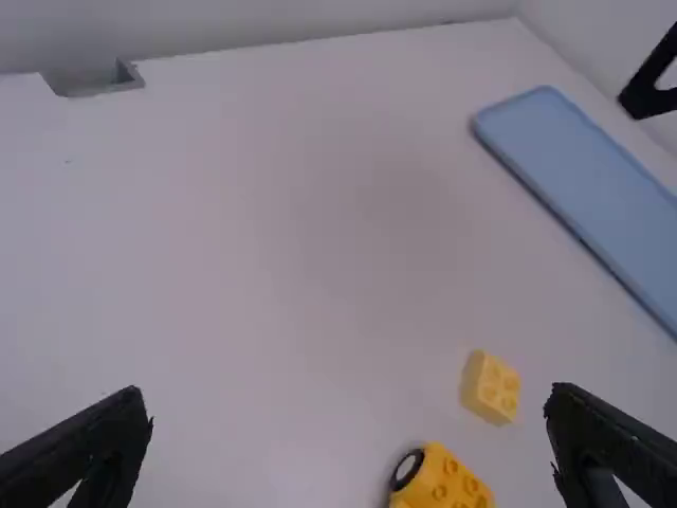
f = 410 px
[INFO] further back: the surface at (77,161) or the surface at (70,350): The surface at (77,161).
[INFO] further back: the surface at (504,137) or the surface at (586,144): The surface at (586,144).
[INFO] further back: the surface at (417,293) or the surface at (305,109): The surface at (305,109).
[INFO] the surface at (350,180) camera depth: 37.5 cm.
